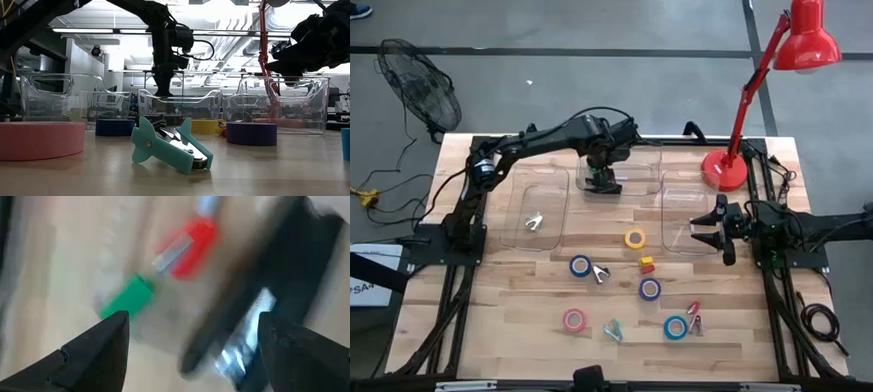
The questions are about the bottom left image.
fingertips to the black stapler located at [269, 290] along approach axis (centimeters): 5.9
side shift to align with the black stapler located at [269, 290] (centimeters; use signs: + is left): -4.6
